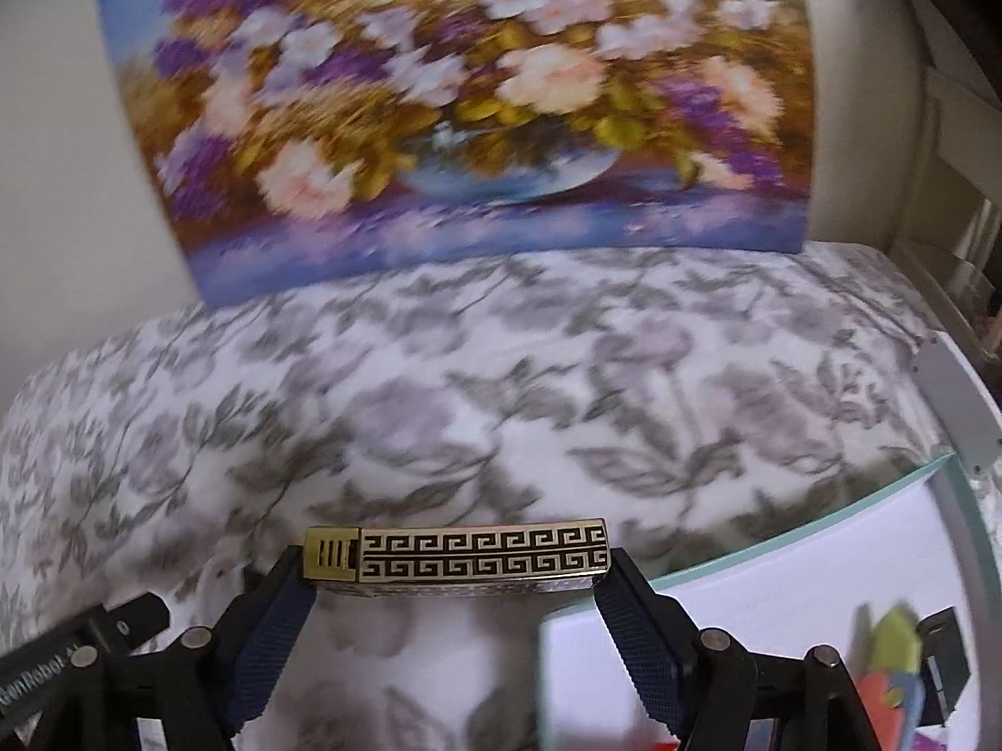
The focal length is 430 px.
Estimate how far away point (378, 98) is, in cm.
23.9
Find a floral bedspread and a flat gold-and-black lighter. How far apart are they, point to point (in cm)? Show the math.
Floral bedspread: at (372, 418), depth ≈ 23.7 cm
Flat gold-and-black lighter: at (457, 556), depth ≈ 10.8 cm
Gap across the image ≈ 6.1 cm
Depth gap = 23.7 − 10.8 = 12.9 cm
Total distance = √(gap across the image² + depth gap²) = √(6.1² + 12.9²) = 14.3 cm
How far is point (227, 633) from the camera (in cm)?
7.4
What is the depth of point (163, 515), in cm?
24.0
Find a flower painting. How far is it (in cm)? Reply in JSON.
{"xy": [457, 101], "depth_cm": 24.0}
